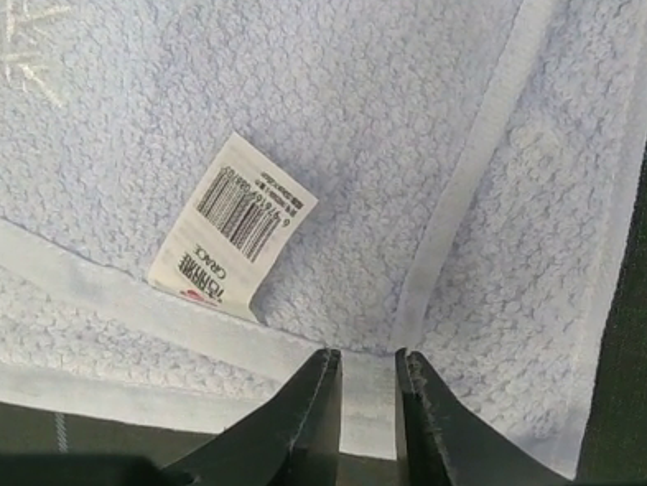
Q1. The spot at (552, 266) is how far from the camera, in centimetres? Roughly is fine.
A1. Roughly 14 centimetres.

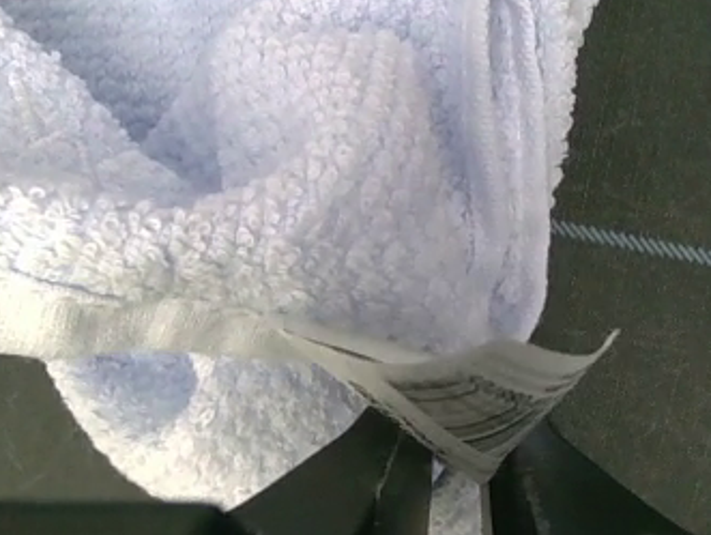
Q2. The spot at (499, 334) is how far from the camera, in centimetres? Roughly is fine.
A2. Roughly 14 centimetres.

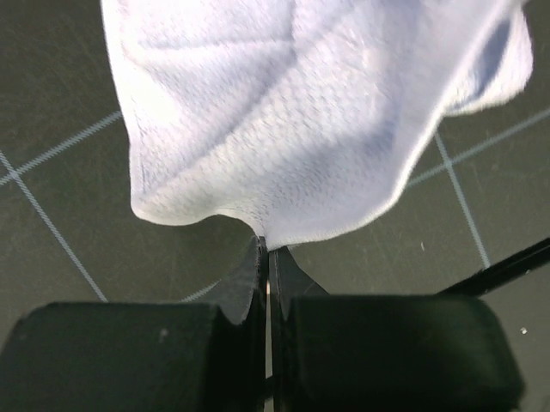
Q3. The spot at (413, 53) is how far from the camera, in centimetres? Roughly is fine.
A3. Roughly 16 centimetres.

